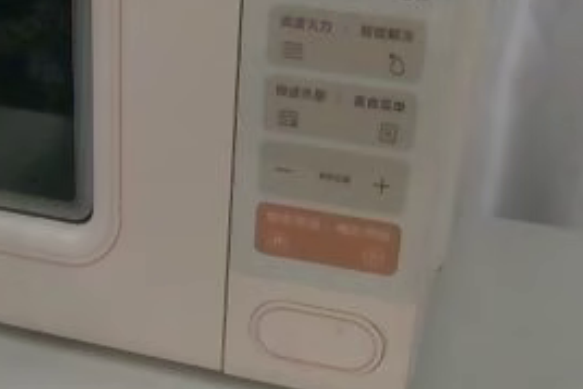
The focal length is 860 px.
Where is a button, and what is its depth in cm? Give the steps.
Pixel: (316, 335)
Endpoints: (250, 324), (383, 348)
Span in pixels = √((383 - 250)² + (348 - 324)²) = 135 px
True span ≈ 5.7 cm
Distance = focal length · true span / span in pixels = 860 · 5.7 / 135 = 36.3 cm
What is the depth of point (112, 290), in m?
0.382
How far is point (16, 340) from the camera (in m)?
0.417
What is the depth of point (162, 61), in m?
0.335
